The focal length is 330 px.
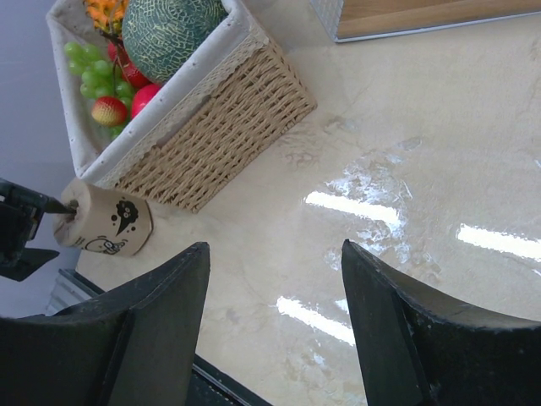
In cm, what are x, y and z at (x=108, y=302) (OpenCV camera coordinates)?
(-4.1, 2.3, 8.0)

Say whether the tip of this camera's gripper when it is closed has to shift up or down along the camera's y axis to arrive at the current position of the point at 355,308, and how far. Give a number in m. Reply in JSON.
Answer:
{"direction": "down", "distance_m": 0.019}

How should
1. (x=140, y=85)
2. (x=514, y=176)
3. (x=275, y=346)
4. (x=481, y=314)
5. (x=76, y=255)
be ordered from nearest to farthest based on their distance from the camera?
(x=481, y=314), (x=514, y=176), (x=275, y=346), (x=140, y=85), (x=76, y=255)

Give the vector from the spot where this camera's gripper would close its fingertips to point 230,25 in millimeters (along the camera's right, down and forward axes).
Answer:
(-40, -178, 141)

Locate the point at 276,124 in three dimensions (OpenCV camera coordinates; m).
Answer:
(-0.001, -0.108, 0.432)

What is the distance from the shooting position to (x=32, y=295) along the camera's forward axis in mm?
647

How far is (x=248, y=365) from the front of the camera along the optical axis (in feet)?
1.348

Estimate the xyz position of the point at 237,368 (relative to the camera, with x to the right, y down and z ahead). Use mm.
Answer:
(-50, 202, 418)

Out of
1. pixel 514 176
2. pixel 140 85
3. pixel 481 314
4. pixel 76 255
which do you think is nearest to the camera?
pixel 481 314

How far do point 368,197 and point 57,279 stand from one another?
648mm

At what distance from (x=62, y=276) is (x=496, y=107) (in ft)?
2.544

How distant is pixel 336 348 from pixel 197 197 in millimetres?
274

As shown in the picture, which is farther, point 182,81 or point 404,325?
point 182,81

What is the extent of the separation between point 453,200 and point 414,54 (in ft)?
0.587

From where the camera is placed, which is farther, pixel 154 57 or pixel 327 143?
pixel 327 143

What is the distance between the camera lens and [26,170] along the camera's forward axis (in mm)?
580

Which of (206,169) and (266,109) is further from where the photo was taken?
(206,169)

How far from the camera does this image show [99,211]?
48.5 centimetres

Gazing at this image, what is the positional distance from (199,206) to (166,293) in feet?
1.371

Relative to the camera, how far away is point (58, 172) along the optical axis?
0.622 metres

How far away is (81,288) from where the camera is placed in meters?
0.629

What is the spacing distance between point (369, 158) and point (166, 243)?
340 mm

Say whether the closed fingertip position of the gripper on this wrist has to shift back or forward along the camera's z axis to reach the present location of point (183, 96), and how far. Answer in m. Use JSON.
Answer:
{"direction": "forward", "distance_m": 0.175}

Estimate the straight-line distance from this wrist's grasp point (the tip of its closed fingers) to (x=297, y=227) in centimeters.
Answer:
26.7

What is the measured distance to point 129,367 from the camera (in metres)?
0.070

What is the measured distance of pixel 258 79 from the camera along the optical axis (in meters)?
0.359

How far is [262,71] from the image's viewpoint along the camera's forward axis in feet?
1.161
